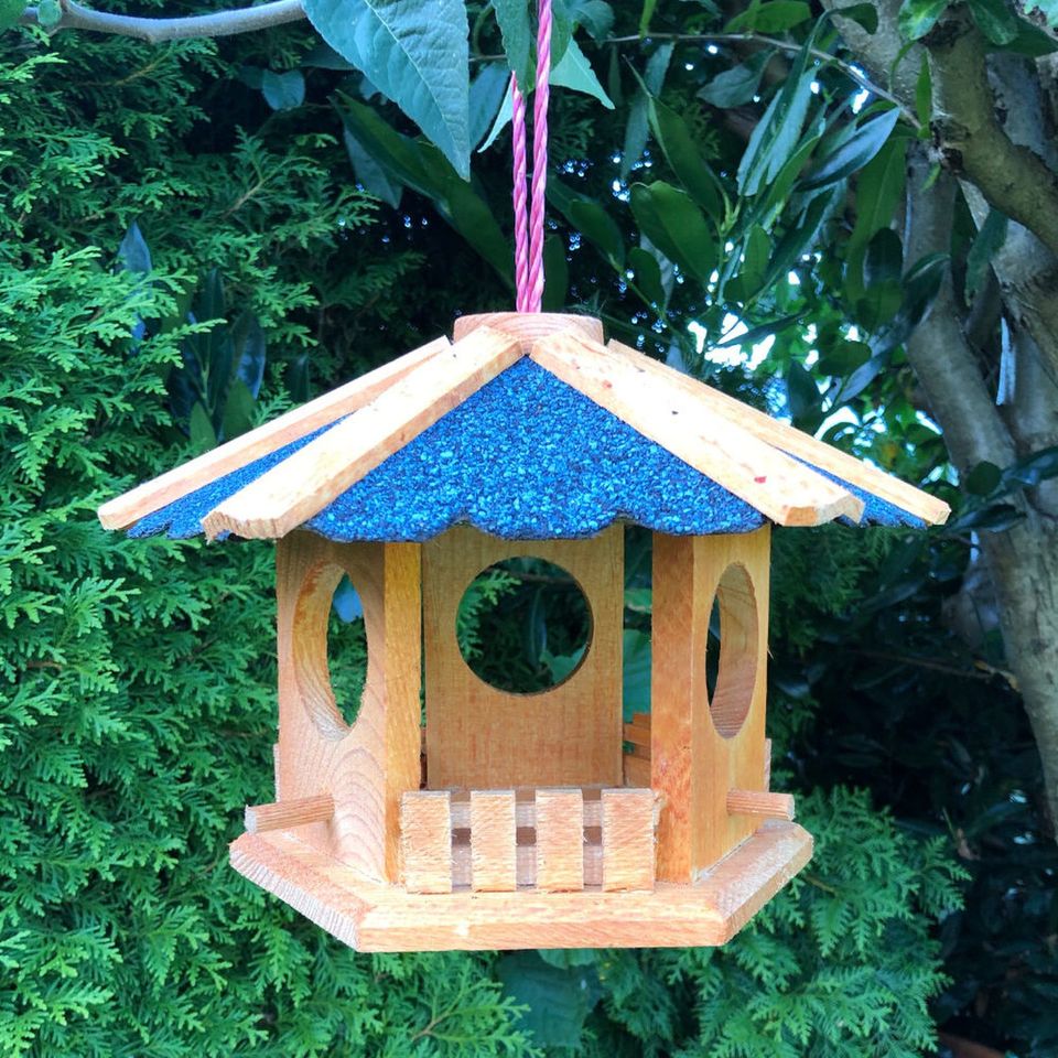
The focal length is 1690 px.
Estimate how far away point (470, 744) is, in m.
0.778
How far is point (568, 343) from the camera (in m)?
0.657
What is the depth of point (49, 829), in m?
0.865
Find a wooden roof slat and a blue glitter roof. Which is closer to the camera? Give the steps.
Wooden roof slat: at (261, 439), depth ≈ 68.5 cm
Blue glitter roof: at (515, 475), depth ≈ 58.1 cm
Compare the depths: 58.1 < 68.5
Answer: blue glitter roof
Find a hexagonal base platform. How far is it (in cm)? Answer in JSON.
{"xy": [521, 909], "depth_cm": 61.1}
